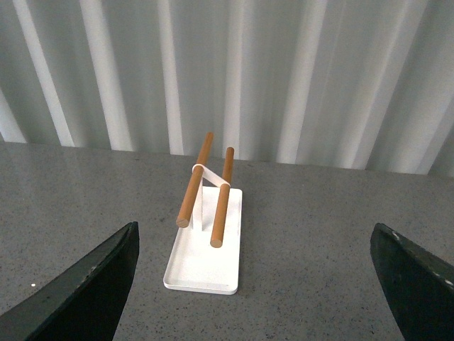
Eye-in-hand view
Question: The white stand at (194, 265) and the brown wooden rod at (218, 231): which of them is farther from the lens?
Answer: The white stand

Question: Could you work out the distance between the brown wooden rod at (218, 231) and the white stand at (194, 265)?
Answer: 4.6 in

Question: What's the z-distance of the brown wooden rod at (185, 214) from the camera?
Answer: 12.9 in

